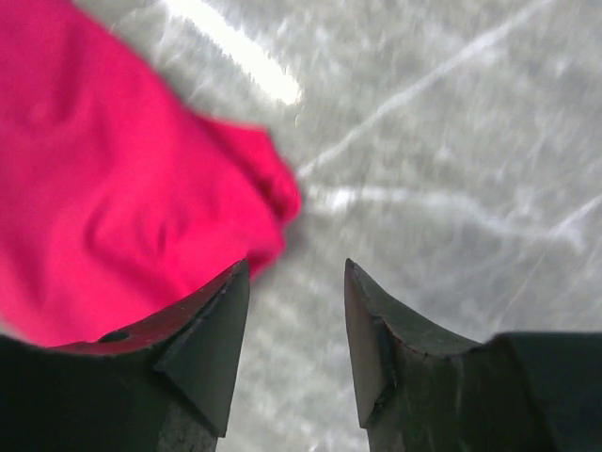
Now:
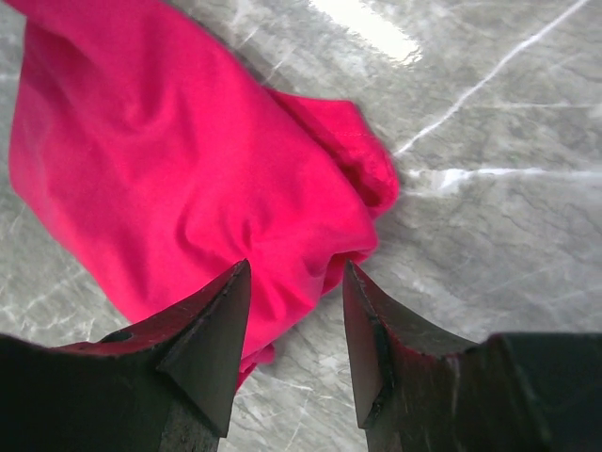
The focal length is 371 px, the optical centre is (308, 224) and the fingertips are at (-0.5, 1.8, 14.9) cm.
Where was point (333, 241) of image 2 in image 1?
[247, 246]
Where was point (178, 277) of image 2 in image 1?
[83, 281]
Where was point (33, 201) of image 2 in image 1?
out of view
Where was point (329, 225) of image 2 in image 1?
[243, 232]
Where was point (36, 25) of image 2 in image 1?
out of view
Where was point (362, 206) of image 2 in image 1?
[272, 217]
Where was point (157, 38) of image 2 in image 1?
[79, 46]
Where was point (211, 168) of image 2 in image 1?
[128, 174]
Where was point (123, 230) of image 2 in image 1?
[19, 231]
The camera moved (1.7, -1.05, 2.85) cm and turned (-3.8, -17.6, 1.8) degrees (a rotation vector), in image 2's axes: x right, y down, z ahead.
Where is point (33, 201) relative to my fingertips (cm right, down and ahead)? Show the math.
Same point in image 1: out of view, so can't triangulate
Depth by eye ≈ 26.0 cm
Right of the camera ≈ -19.5 cm
Down from the camera ≈ -1.6 cm
Offset = (right, down, depth) - fingertips = (-19.5, -1.6, 26.0) - (-0.5, 1.8, 14.9) = (-19.0, -3.4, 11.1) cm
If I closed now, would that point be between the fingertips? no
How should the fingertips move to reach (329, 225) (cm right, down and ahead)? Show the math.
Same point in image 1: (243, 232)
Lens distortion: small
With the camera's turn undone = (243, 232) rotated by (3.8, 17.6, -1.8) degrees = (358, 207)
Parallax in x = 358 - 329 = 29 px
Pixels from centre = 358 - 308 = 50 px
Depth = (focal length × move right - pixels from centre × move ahead) / parallax = (371 × 1.7 - 50 × 2.85) / 29 = (630.7 - 142.5) / 29 = 488.2 / 29 = 16.8 cm
Right of the camera = (x - centre x) × depth / focal length = (329 - 308) × 16.8 / 371 = 1.0 cm
Down from the camera = (y - centre y) × depth / focal length = (225 - 224) × 16.8 / 371 = 0.0 cm
Offset = (right, down, depth) - fingertips = (1.0, 0.0, 16.8) - (-0.5, 1.8, 14.9) = (1.5, -1.8, 1.9) cm
If I closed now, would that point be between the fingertips? no
